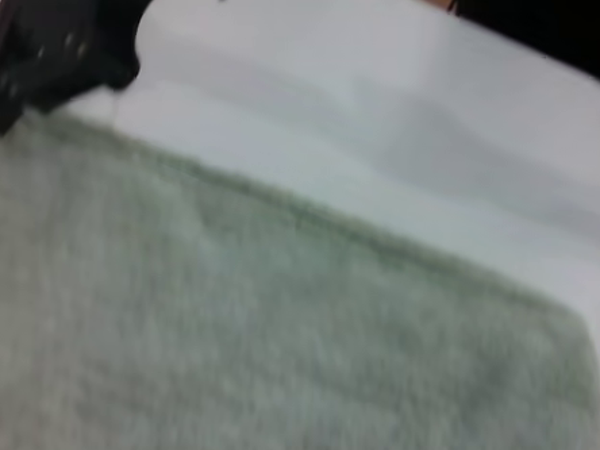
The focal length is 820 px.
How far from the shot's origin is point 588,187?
1.793ft

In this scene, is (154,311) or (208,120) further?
(208,120)

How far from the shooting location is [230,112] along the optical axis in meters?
0.452

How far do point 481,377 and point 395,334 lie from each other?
1.58 inches

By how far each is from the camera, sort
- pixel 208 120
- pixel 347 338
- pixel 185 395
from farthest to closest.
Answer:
pixel 208 120, pixel 347 338, pixel 185 395

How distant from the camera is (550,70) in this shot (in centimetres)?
69.8

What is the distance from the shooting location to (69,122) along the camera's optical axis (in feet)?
1.244

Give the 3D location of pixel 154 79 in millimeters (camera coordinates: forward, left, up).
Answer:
(452, 79, 80)

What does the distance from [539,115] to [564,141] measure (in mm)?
33

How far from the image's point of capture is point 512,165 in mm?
530

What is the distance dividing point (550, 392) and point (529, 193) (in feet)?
0.584

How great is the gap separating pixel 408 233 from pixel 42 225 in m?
0.185

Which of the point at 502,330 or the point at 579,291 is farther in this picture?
the point at 579,291

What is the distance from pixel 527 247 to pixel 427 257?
0.282 feet

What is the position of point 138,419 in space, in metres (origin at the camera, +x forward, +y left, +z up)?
(0.267, 0.053, -0.064)

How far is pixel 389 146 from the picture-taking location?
19.23 inches

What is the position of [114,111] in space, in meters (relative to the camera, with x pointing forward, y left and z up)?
(0.410, 0.092, 0.056)

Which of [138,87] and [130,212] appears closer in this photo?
[130,212]

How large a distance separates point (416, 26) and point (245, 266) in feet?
1.265

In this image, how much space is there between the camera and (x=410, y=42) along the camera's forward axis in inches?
24.90

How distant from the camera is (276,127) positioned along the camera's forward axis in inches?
18.00

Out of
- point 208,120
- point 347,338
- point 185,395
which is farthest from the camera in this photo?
point 208,120

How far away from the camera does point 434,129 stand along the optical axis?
20.82 inches
